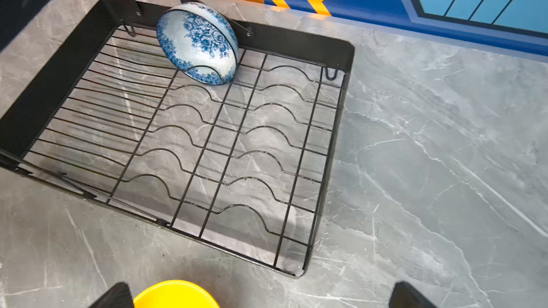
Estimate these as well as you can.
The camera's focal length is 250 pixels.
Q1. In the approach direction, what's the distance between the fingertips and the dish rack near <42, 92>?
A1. about 29 centimetres

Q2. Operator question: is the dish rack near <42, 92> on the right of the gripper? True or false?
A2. false

